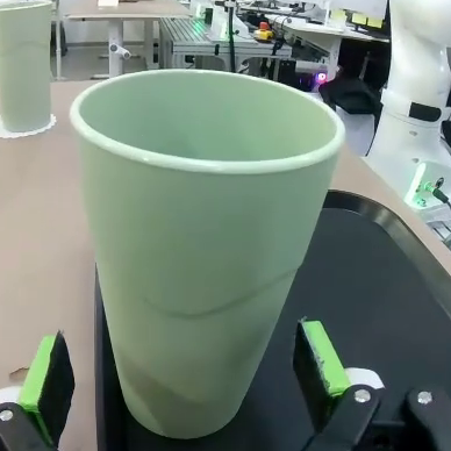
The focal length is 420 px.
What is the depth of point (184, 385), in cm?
15.6
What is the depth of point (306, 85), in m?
2.360
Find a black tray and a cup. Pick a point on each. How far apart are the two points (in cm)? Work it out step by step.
Black tray: at (399, 321), depth ≈ 25.9 cm
Cup: at (207, 165), depth ≈ 9.7 cm
Offset in the image plane ≈ 17.3 cm
Depth offset = 25.9 - 9.7 = 16.2 cm
Total distance = sqrt(offset in the image plane^2 + depth offset^2) = sqrt(17.3^2 + 16.2^2) = 23.7 cm
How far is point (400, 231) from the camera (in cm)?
33.8
